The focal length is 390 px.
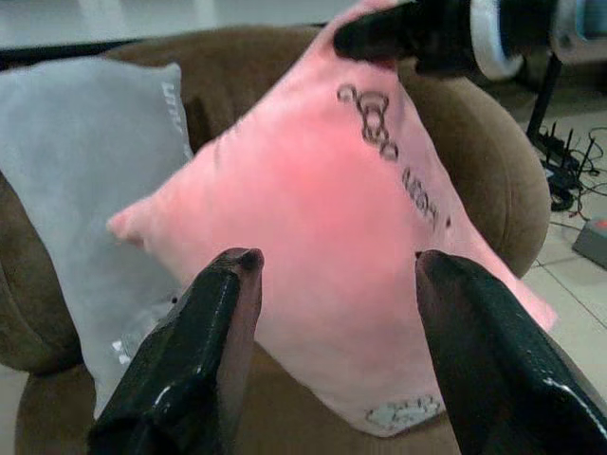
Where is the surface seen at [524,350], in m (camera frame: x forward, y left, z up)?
(0.062, -0.035, -0.019)

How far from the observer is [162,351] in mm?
62

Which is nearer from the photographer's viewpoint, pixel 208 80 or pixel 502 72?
pixel 502 72

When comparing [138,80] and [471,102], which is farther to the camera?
[471,102]

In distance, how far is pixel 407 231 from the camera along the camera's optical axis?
0.306 m

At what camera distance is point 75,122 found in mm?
438

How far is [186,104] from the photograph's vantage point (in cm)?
63.5

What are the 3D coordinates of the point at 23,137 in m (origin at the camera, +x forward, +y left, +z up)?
(0.422, 0.316, 0.102)

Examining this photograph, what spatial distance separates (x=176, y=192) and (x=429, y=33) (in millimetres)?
223

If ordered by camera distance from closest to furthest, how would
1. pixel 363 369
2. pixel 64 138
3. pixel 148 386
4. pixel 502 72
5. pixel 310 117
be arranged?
pixel 148 386
pixel 502 72
pixel 310 117
pixel 363 369
pixel 64 138

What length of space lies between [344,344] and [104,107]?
1.282 feet

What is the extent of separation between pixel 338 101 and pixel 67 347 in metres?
0.501

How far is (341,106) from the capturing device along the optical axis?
0.914 feet

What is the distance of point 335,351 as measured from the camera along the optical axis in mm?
347

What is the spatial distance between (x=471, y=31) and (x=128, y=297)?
43.9 centimetres

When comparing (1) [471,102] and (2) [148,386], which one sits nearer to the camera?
(2) [148,386]

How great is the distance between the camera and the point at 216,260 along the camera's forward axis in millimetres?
87

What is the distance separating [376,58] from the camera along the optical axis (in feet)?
0.871

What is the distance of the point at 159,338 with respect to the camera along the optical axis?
65 millimetres

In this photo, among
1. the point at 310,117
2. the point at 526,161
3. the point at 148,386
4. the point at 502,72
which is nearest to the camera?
the point at 148,386

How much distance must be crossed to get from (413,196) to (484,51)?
4.68 inches

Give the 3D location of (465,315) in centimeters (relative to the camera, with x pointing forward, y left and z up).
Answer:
(7.4, -3.0, -1.6)

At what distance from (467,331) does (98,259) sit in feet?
1.529
